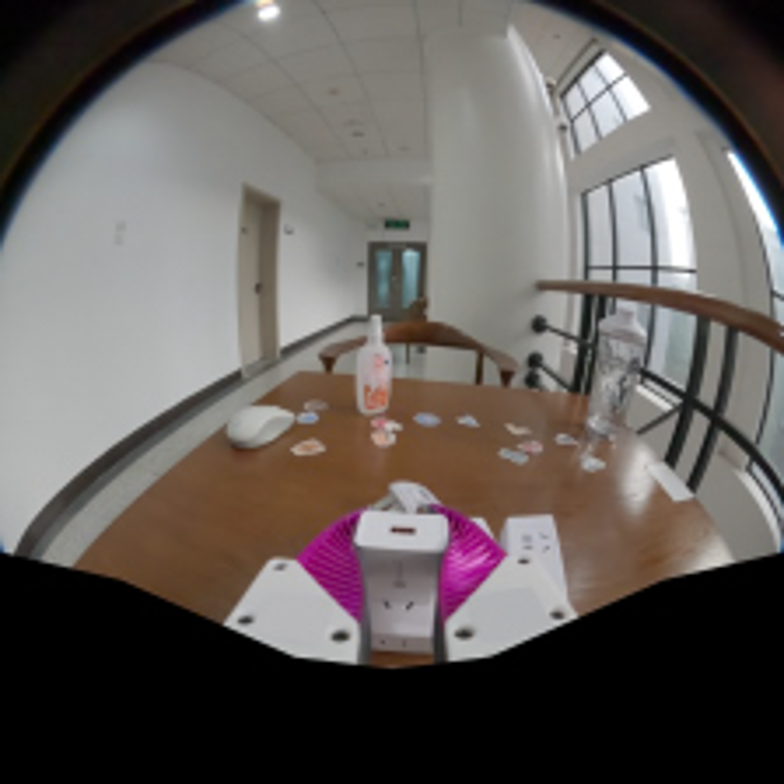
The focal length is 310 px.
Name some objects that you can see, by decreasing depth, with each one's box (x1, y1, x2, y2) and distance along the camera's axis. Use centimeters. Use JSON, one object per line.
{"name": "wooden chair", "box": [318, 322, 518, 388], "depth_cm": 115.7}
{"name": "clear plastic bottle", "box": [357, 315, 392, 416], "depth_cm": 44.4}
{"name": "small sticker", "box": [371, 430, 396, 448], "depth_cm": 40.5}
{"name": "small sticker", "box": [290, 438, 326, 455], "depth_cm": 38.1}
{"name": "small sticker", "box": [497, 448, 528, 466], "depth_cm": 36.7}
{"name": "white computer mouse", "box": [228, 406, 294, 448], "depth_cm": 36.1}
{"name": "clear plastic bottle", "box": [584, 301, 648, 438], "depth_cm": 34.6}

